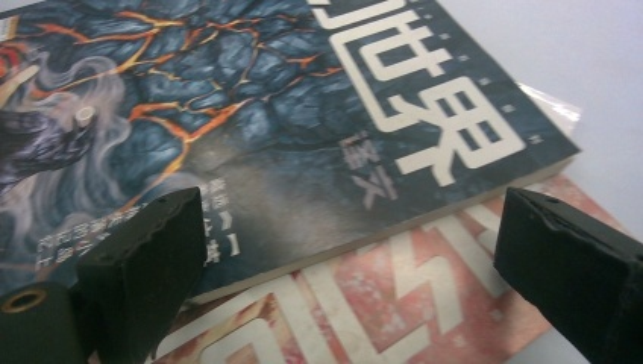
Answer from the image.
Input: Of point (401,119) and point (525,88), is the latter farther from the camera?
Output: yes
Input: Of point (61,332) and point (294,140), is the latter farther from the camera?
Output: yes
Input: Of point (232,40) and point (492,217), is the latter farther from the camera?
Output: no
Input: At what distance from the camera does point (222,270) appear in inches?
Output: 3.5
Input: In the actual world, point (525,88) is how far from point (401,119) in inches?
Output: 2.9
